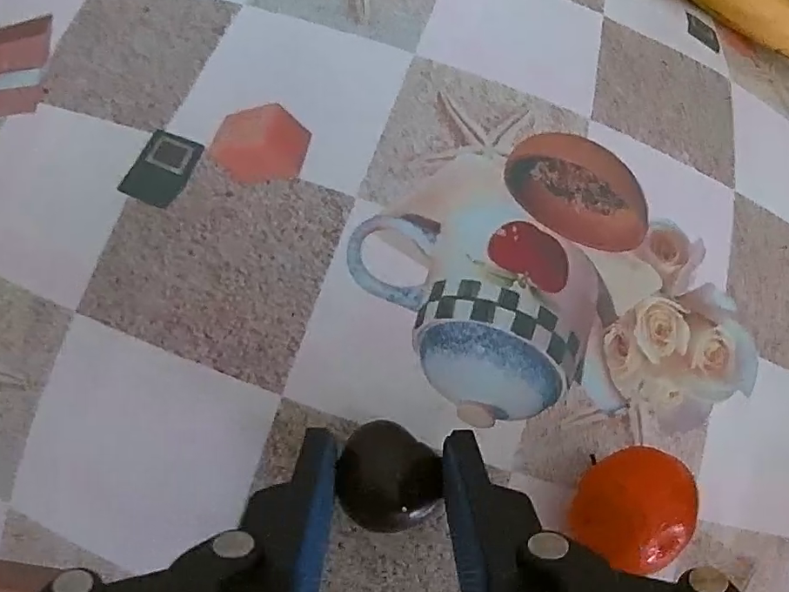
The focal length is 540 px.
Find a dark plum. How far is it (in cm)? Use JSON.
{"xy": [387, 487], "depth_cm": 11.9}
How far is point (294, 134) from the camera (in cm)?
16.3
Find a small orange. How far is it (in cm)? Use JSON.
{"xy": [635, 509], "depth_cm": 11.5}
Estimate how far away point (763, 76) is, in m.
0.203
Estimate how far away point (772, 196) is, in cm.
18.1
